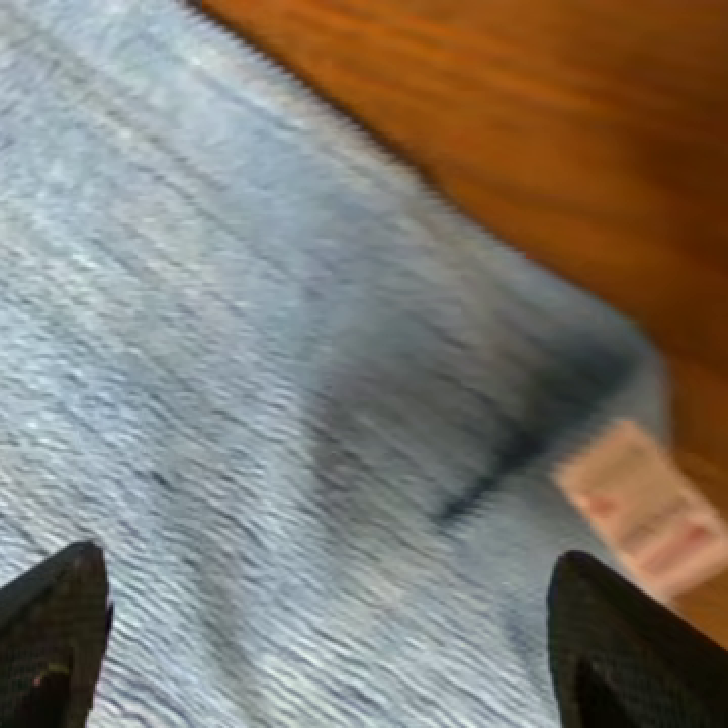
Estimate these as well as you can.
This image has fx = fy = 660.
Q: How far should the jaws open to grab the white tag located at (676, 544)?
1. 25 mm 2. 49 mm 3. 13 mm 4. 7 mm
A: 1
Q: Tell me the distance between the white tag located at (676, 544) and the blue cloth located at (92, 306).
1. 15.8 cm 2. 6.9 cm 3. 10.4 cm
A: 1
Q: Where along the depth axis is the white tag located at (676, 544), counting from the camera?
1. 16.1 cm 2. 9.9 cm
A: 1
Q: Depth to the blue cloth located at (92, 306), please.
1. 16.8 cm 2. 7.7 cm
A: 1
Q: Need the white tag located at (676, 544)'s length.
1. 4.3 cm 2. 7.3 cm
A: 1
